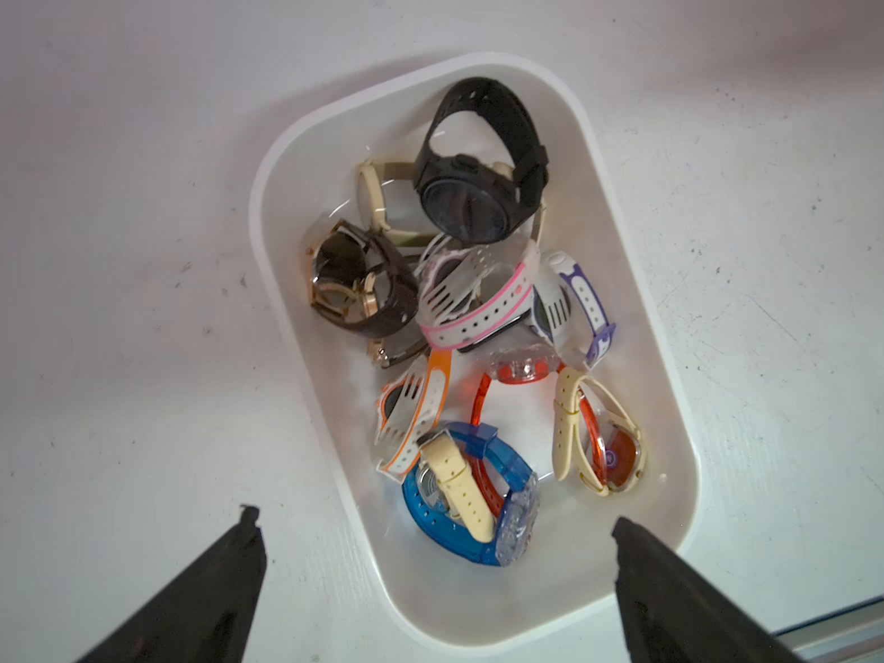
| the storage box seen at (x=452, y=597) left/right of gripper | Right |
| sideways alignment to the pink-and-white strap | Right by 2 cm |
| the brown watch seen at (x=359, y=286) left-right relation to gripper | Left |
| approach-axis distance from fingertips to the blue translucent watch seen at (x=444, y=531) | 8 cm |
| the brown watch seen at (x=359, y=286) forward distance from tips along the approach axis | 13 cm |
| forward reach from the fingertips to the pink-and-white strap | 10 cm |
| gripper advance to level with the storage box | 6 cm |
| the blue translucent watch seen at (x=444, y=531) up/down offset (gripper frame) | Down by 10 cm |
